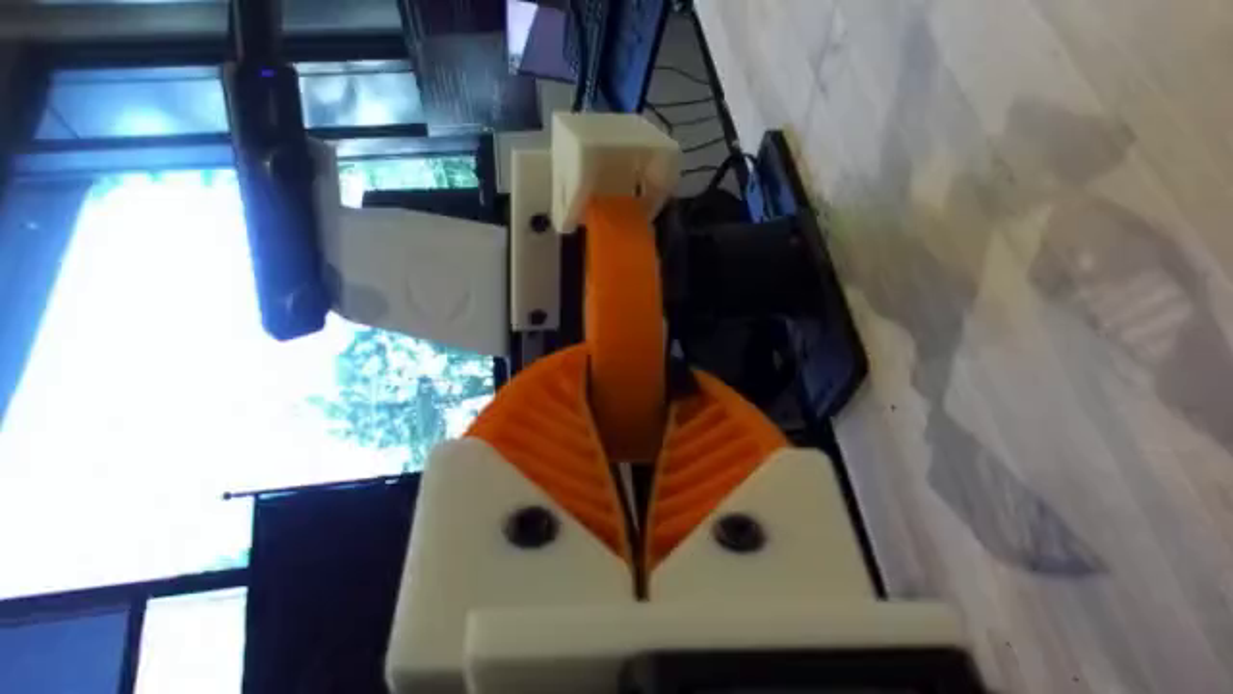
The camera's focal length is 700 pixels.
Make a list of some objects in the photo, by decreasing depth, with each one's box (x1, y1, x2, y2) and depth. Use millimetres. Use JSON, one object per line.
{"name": "black monitor", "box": [399, 0, 541, 133], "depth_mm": 1927}
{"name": "black monitor", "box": [243, 474, 418, 694], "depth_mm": 1797}

